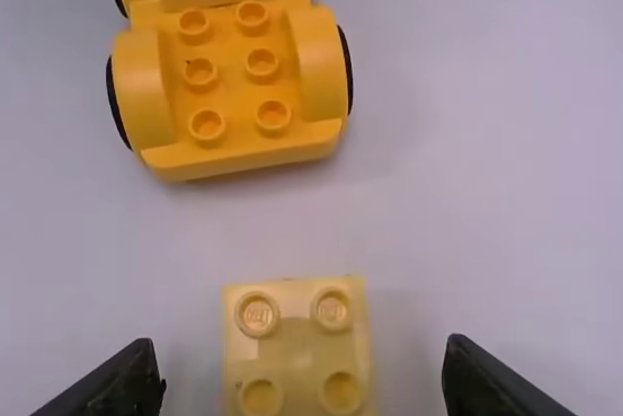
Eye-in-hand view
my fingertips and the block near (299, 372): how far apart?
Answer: 0.3 inches
